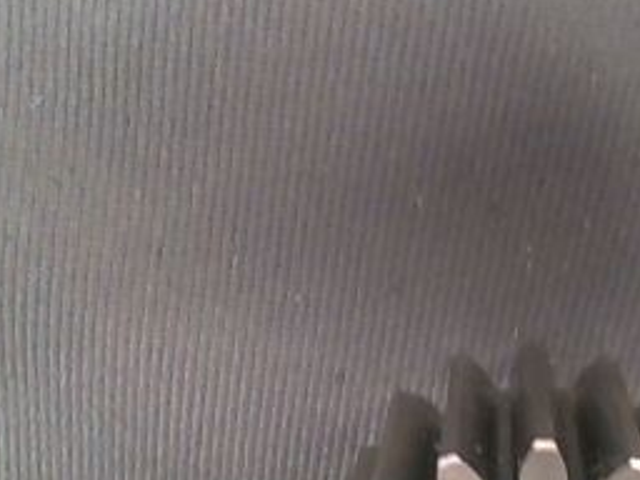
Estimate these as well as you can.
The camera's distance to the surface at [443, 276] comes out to 104 millimetres.
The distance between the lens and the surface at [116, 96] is 105 millimetres.
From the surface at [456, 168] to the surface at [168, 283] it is 34 millimetres.
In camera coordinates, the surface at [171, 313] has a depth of 110 millimetres.
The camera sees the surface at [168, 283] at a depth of 109 millimetres.
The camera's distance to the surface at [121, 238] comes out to 108 millimetres.
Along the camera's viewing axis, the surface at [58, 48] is 105 millimetres out.
